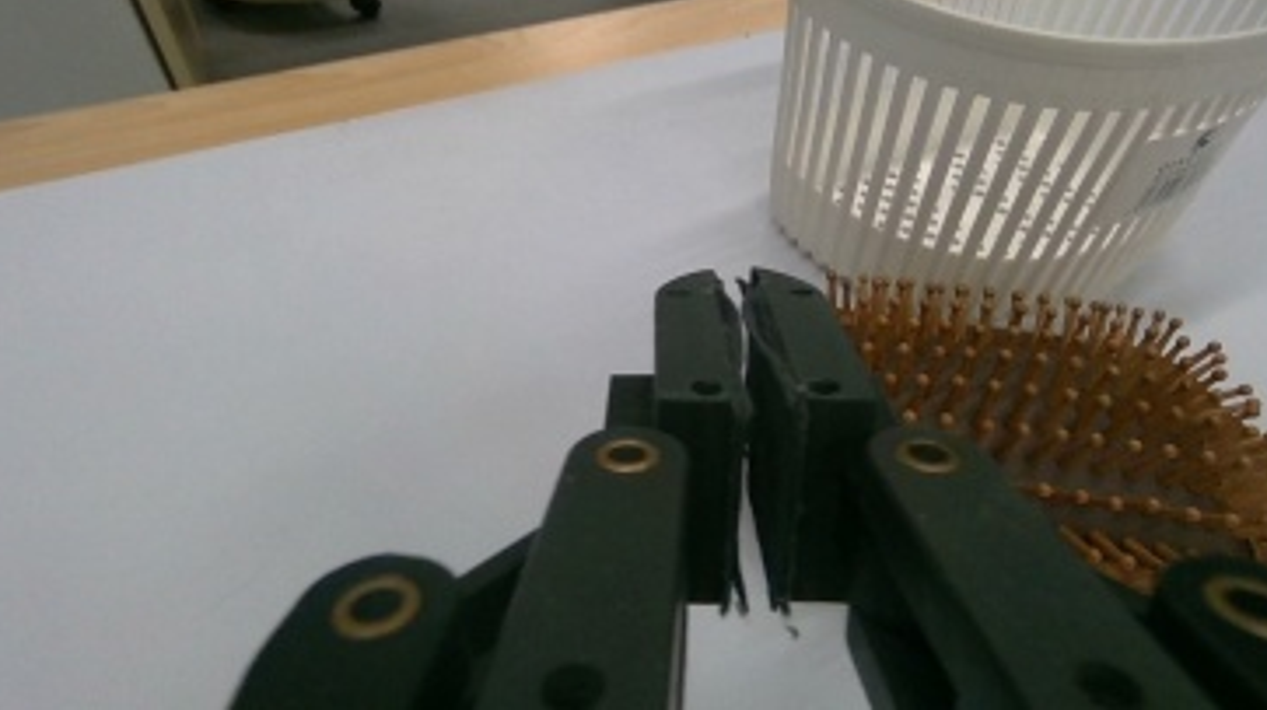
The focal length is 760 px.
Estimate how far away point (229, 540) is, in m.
0.184
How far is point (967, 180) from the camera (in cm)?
20.6
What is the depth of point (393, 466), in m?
0.201
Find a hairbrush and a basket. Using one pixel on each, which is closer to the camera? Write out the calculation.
Hairbrush: pixel (1104, 410), depth: about 10.7 cm
Basket: pixel (1121, 54), depth: about 17.5 cm
Comparison: 10.7 < 17.5
Answer: hairbrush
